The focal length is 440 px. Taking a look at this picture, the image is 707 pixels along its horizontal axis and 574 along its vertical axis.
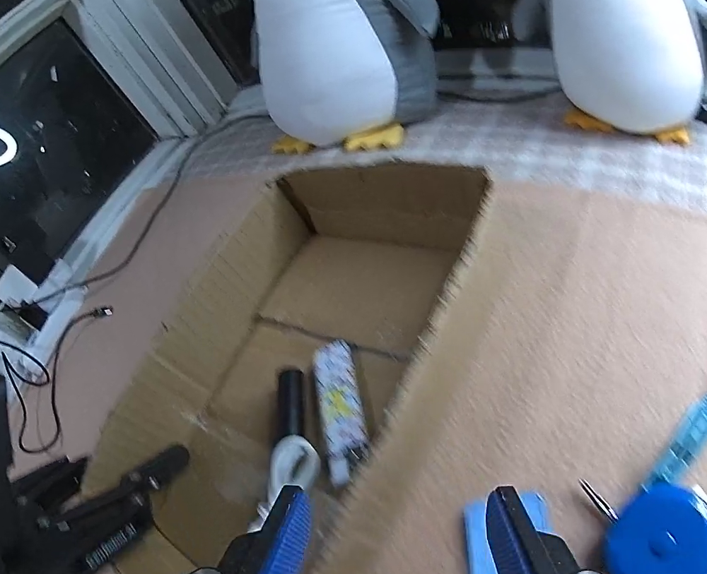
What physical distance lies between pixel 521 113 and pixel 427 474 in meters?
0.321

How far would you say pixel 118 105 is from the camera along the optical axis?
0.589m

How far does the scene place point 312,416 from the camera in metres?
0.238

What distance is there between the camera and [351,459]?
0.654ft

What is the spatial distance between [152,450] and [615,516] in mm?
267

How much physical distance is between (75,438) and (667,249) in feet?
1.646

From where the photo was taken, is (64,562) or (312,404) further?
(312,404)

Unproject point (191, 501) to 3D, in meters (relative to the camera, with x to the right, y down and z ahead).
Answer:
(-0.106, 0.128, 0.236)

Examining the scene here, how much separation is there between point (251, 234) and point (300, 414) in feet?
0.440

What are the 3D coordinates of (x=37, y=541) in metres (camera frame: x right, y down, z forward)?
(-0.156, 0.106, 0.140)

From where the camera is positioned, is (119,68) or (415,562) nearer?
(415,562)

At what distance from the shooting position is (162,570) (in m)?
0.184

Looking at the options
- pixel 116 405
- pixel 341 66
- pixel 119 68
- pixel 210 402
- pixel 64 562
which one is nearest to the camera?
pixel 64 562

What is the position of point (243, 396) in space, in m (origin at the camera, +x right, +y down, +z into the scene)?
(-0.072, 0.068, 0.270)

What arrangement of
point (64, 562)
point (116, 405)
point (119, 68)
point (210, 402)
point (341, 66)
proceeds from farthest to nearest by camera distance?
1. point (119, 68)
2. point (341, 66)
3. point (210, 402)
4. point (116, 405)
5. point (64, 562)

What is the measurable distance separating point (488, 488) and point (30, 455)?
18.73 inches

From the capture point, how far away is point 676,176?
248 millimetres

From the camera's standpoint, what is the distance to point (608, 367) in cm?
18.9

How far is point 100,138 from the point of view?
1.897 ft

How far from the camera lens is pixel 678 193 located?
0.238 m

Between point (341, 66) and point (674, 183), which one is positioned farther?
point (341, 66)

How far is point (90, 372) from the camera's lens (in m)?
0.388

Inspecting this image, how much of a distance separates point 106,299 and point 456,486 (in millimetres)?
448
